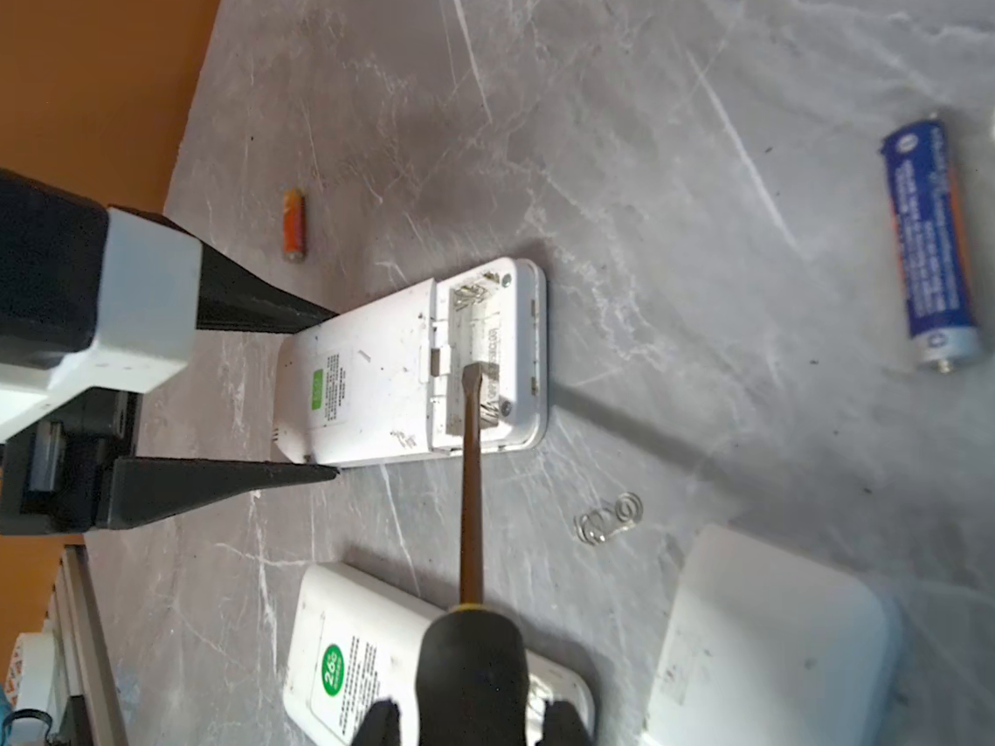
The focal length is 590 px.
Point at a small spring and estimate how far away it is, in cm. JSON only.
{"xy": [597, 529], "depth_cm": 15.2}
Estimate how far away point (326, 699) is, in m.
0.196
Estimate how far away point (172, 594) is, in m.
0.371
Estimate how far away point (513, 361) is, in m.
0.166
